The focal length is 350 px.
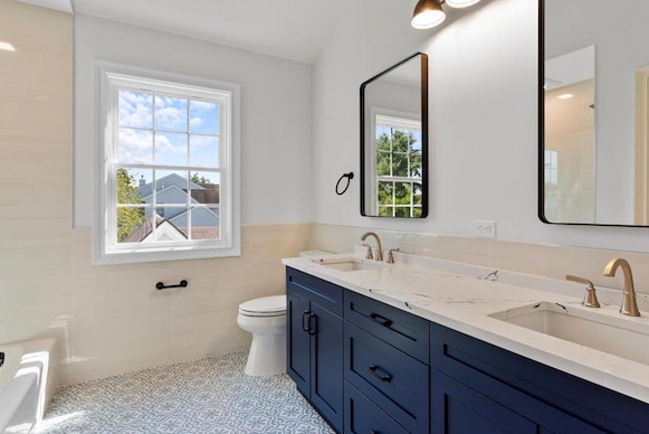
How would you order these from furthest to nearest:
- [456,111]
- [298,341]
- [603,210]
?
[298,341]
[456,111]
[603,210]

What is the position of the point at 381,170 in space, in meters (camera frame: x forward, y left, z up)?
(2.41, -0.40, 0.32)

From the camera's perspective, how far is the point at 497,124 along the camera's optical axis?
1.67m

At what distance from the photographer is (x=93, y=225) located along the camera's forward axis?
250cm

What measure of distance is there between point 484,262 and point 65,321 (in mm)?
2733

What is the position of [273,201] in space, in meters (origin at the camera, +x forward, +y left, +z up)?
(3.17, 0.47, 0.14)

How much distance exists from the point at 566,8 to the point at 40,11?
3.09 m

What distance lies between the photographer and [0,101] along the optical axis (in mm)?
2248

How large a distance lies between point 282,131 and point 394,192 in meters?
1.39

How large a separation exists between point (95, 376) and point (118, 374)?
15cm

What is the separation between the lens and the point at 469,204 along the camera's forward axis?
1.82m

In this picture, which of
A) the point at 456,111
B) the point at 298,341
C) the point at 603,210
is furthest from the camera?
the point at 298,341

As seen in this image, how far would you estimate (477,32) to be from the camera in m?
1.76

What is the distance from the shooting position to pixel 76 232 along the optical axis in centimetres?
247

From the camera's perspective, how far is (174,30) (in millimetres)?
2710

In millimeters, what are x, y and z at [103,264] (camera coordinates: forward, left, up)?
(2545, 1598, -341)

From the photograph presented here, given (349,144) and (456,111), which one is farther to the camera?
(349,144)

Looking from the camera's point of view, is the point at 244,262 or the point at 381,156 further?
the point at 244,262

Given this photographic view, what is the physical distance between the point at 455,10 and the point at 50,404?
11.1ft

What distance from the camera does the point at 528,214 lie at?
1548mm

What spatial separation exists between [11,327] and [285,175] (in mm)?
2205

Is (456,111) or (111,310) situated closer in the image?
(456,111)

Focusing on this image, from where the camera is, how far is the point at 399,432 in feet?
4.57
